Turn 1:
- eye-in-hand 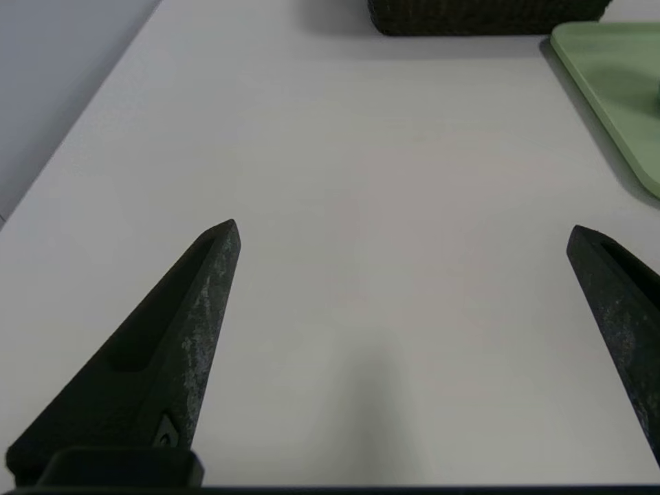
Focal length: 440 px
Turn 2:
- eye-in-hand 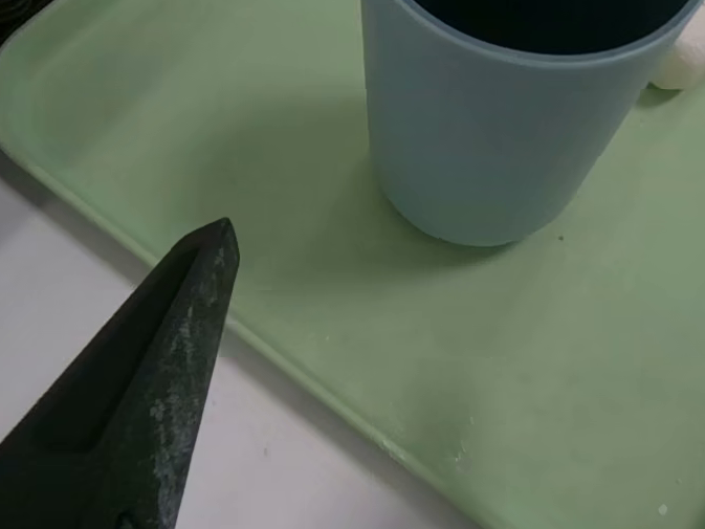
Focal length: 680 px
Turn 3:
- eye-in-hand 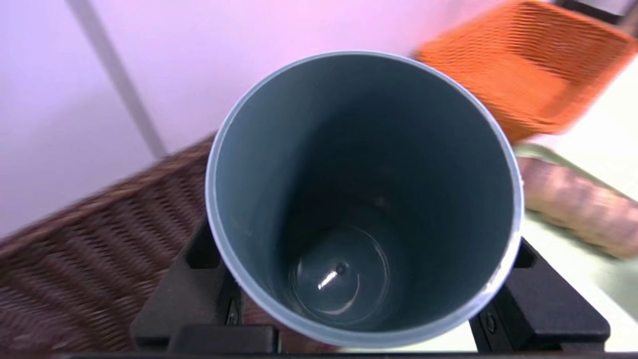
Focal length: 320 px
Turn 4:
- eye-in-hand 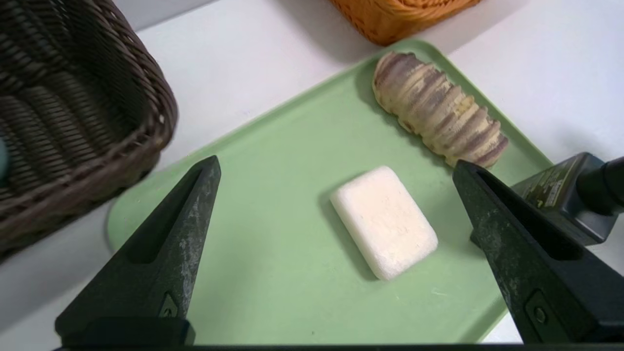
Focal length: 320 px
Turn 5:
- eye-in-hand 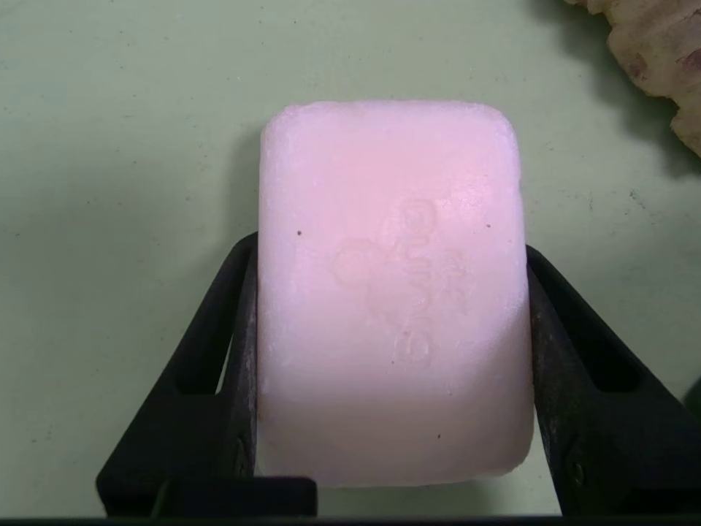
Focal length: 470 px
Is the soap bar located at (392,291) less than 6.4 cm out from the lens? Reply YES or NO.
NO.
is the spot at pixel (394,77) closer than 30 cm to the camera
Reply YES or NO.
YES.
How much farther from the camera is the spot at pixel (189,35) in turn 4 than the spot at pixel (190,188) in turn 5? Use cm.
21.5
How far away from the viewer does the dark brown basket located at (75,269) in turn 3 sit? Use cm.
24.9
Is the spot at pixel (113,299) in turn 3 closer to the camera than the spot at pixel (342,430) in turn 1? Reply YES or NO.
NO.
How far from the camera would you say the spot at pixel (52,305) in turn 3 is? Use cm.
25.4
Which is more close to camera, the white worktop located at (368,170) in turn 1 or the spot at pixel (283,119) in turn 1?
white worktop located at (368,170) in turn 1
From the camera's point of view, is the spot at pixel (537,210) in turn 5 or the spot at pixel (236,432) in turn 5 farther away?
spot at pixel (537,210) in turn 5
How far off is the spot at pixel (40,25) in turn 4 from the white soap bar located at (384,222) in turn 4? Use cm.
32.7
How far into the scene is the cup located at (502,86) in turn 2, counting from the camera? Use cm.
12.5
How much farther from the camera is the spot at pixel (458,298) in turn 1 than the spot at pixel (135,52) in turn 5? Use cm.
10.7
